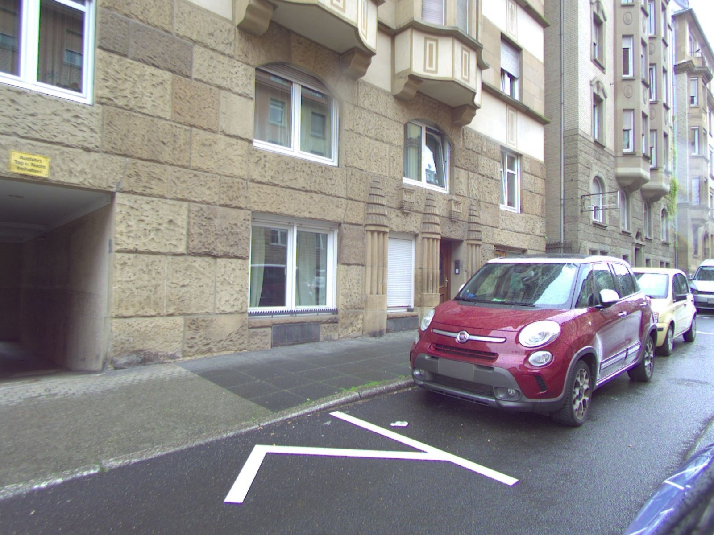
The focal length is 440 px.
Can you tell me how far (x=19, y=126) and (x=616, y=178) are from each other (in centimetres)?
2170

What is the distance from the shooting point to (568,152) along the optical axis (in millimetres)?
17600

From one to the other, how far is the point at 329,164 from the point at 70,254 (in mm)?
4876

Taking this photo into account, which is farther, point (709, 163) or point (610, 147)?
point (709, 163)

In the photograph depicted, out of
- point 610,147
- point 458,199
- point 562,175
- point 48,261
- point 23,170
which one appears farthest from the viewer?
point 610,147

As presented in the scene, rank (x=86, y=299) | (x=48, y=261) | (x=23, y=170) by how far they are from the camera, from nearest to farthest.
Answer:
1. (x=23, y=170)
2. (x=86, y=299)
3. (x=48, y=261)

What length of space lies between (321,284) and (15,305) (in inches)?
381

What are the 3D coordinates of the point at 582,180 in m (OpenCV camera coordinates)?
(8.43, -3.16, 17.32)

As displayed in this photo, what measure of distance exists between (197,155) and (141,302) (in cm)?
221

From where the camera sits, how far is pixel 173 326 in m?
6.17

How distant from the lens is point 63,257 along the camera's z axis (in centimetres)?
792

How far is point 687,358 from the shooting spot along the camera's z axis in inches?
309

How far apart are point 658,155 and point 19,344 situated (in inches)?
1088

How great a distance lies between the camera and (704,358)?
25.3 ft

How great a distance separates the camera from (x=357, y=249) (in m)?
8.74

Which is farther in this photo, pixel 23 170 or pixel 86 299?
pixel 86 299

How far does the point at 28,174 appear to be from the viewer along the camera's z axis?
491cm

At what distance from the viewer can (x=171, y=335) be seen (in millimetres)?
6125

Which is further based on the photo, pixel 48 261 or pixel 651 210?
pixel 651 210

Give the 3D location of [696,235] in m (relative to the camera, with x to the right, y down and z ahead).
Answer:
(22.62, -2.06, 31.53)

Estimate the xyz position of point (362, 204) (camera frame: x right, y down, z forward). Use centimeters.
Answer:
(9, -121, 888)

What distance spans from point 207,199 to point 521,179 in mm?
10618

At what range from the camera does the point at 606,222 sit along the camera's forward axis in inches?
739
